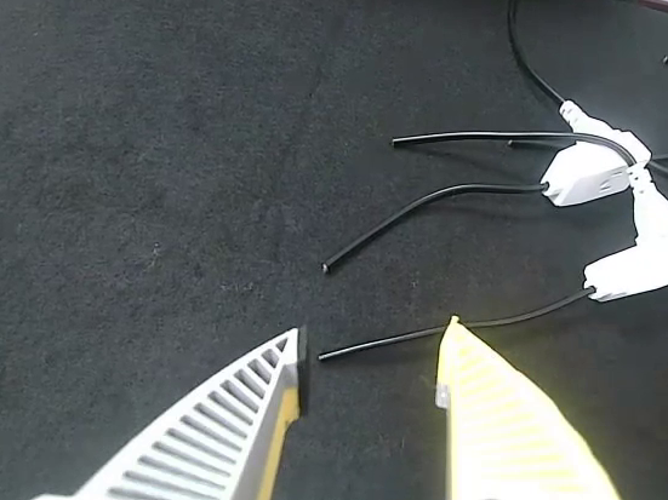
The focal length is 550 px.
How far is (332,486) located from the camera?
8.38 inches

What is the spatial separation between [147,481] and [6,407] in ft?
0.562

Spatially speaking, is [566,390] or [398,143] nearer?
[566,390]

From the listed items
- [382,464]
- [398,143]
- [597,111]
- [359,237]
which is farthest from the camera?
[597,111]

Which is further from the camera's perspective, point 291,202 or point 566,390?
point 291,202

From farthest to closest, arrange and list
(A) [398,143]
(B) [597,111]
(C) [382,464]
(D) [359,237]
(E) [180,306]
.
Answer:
(B) [597,111], (A) [398,143], (D) [359,237], (E) [180,306], (C) [382,464]

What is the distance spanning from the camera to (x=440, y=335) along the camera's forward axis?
0.247 m

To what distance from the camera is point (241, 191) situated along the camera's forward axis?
271 mm

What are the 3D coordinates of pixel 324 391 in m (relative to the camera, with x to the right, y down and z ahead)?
(-0.004, 0.059, 0.230)

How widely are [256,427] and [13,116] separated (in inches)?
10.16

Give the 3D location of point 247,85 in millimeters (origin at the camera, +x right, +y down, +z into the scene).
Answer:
(-48, -91, 305)

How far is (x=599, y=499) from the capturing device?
0.077 meters

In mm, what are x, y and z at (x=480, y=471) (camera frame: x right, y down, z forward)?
(23, 34, 86)

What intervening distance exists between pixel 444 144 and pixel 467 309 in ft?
0.317

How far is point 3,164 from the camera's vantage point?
0.264m

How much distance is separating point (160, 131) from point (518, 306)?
19.7cm

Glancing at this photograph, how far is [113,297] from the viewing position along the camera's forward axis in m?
0.239

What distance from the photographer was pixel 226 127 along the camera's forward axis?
289 millimetres

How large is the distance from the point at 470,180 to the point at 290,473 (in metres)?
0.170

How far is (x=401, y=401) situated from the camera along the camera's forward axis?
9.10 inches

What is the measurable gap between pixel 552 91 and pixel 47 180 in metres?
0.278

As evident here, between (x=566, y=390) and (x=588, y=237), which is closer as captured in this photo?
(x=566, y=390)

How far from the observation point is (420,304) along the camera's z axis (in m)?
0.253
